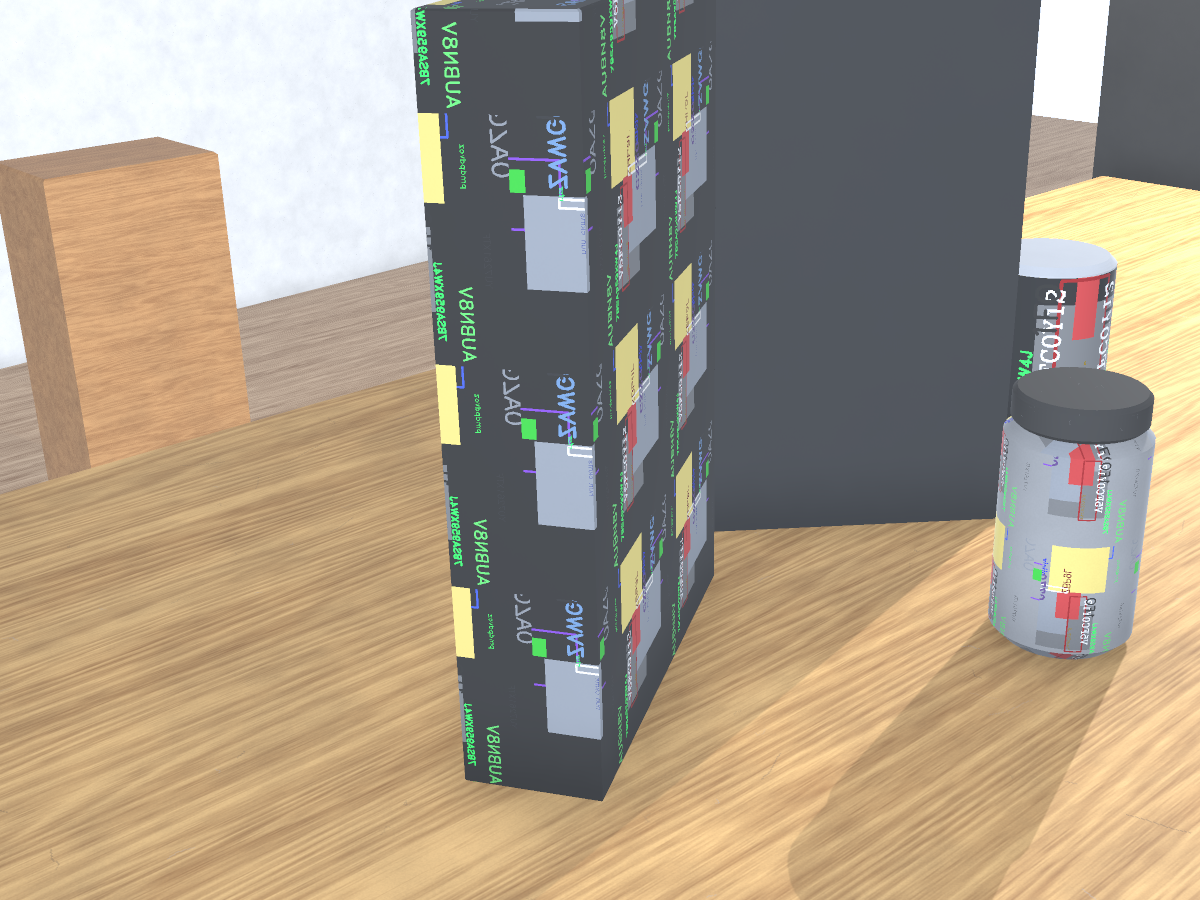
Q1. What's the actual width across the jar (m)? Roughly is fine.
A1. Side to side, the width of the jar is about 0.06 metres.

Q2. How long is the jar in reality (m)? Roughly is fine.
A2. The real-world length of the jar comes to approximately 0.12 metres.

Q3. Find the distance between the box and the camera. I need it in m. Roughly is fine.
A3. The estimated depth of the box from the camera is 0.50 metres.

